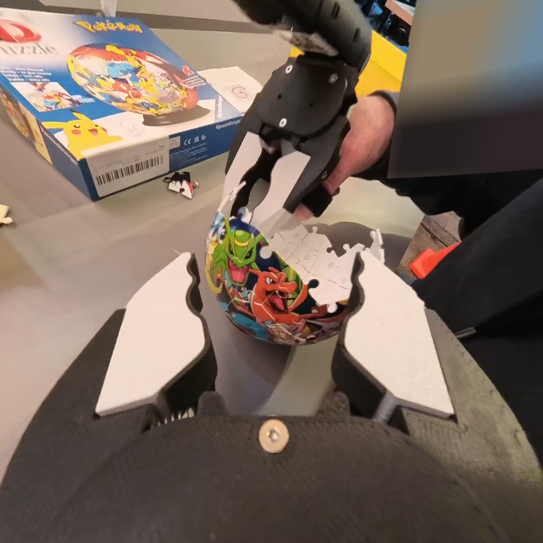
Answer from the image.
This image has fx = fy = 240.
The ball at (277, 293) appears at a camera distance of thirteen centimetres.
The range from the camera to point (372, 302) is nine centimetres.
From the lens, the puzzle box at (107, 108) is about twenty-two centimetres away.
In camera coordinates, point (78, 104) has a depth of twenty-one centimetres.
In the depth comparison of the grey table at (67, 278) and point (155, 367), the closer one is point (155, 367).
A straight line from the puzzle box at (107, 108) to the ball at (277, 293) would be twenty-four centimetres long.
The estimated depth of point (73, 200) from the camera is twenty-two centimetres.
Of point (365, 4) and point (214, 325), the one farther from the camera is point (365, 4).
